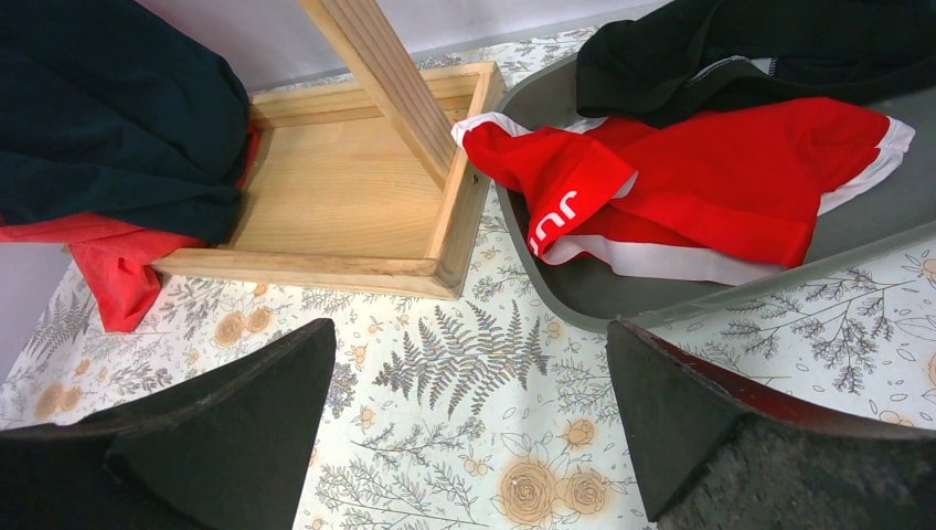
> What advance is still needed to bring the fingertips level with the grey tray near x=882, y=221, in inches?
6.1
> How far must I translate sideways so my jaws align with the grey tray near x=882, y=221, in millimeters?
right 285
